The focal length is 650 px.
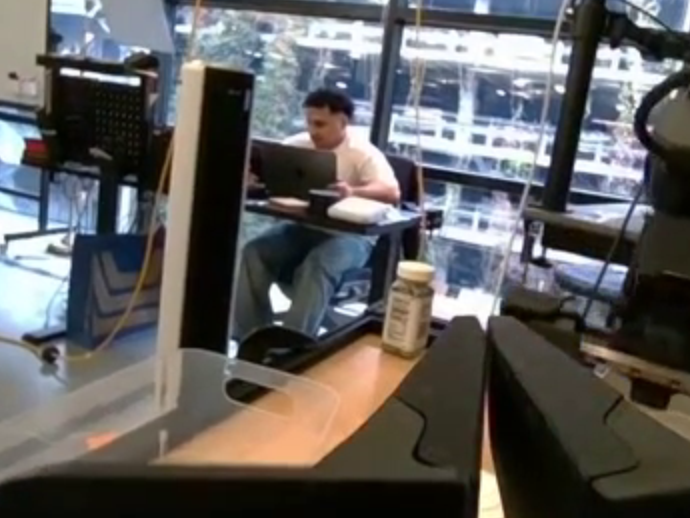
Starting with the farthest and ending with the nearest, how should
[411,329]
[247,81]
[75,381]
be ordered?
[75,381] → [247,81] → [411,329]

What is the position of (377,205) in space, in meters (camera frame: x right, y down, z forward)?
(0.129, -0.207, 2.463)

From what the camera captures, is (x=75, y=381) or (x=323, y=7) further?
(x=323, y=7)

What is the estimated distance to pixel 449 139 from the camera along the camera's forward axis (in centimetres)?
336.5

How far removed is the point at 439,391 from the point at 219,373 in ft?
1.390

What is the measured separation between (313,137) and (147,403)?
2355 mm

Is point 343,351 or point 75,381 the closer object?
point 343,351

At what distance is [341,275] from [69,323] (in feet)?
4.123

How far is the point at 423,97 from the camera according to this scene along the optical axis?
3386 mm

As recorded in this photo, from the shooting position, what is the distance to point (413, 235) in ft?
9.330

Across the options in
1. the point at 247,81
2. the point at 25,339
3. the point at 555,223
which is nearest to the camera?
the point at 555,223

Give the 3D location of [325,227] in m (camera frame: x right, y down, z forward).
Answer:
(-0.065, -0.117, 2.359)

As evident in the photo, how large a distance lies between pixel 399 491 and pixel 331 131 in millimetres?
2735

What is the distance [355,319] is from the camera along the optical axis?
81.4 cm

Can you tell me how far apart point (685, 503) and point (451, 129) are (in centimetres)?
342.9

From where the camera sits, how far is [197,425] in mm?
491

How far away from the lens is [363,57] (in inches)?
136.51

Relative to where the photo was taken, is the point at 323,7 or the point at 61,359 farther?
the point at 323,7

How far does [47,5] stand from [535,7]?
8.261 ft

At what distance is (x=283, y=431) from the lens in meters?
0.508

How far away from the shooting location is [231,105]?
1.458 m

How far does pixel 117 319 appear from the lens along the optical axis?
3.045 m

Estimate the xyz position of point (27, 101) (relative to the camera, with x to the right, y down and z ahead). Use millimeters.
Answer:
(-1674, -843, 3562)
